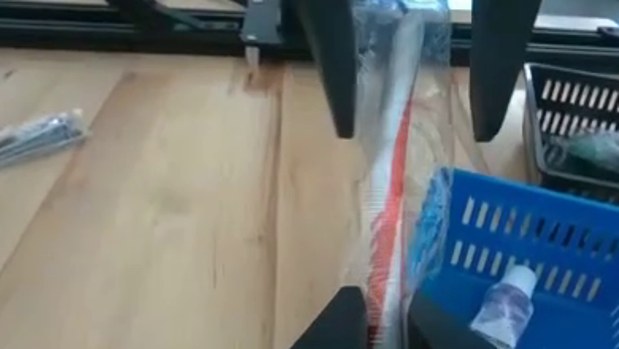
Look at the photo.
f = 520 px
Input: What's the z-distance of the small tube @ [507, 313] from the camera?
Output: Roughly 22.0 cm from the viewpoint.
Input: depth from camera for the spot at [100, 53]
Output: Roughly 49.0 cm from the viewpoint.
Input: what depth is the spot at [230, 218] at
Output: Around 30.5 cm.
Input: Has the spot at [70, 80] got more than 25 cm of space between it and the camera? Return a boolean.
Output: True
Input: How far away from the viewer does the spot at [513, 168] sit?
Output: About 36.3 cm.
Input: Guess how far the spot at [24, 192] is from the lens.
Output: 31.7 cm.
